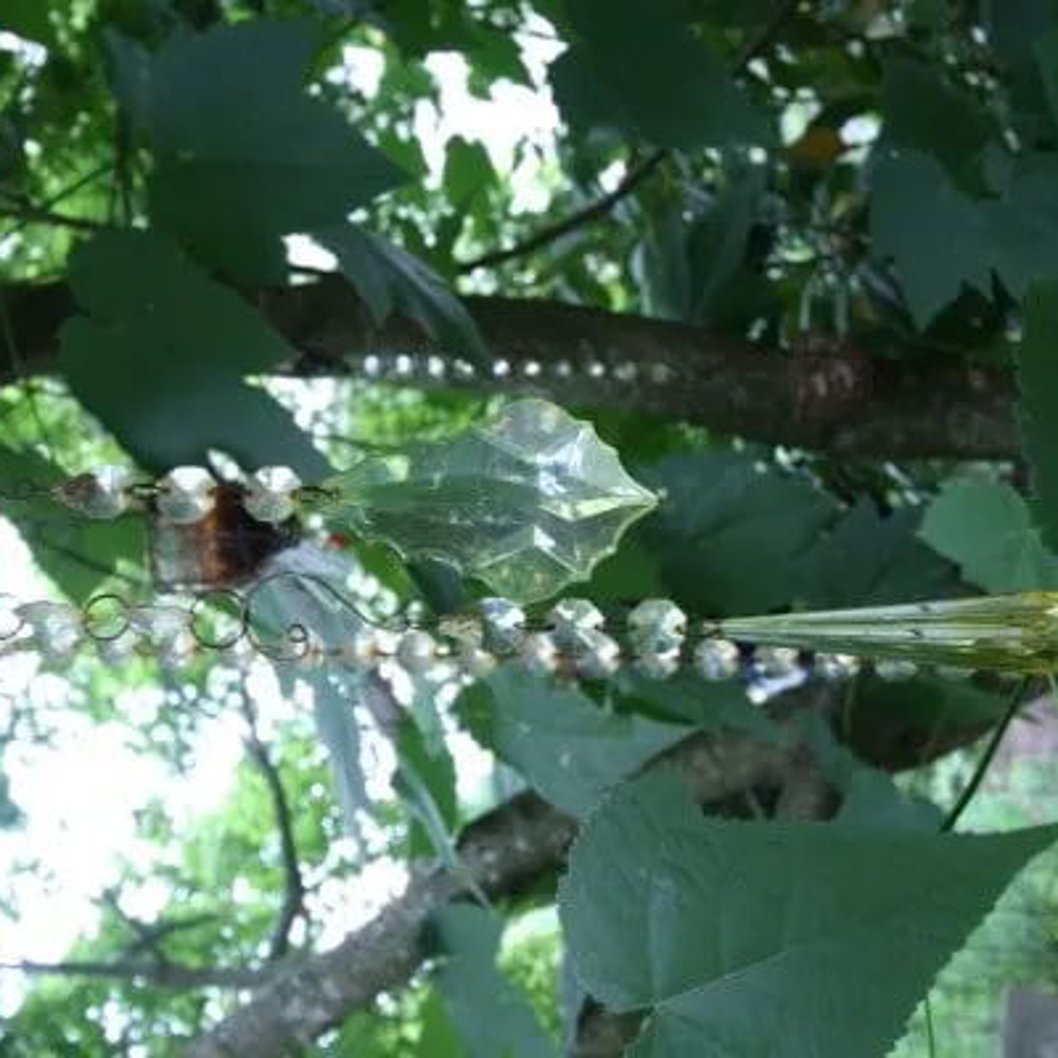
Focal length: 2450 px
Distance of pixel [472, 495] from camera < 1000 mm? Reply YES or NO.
YES

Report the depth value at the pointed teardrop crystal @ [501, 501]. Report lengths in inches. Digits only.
22.4

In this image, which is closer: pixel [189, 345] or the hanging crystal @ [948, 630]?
hanging crystal @ [948, 630]

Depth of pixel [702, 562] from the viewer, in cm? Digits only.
81.0

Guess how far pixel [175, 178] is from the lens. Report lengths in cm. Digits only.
73.5

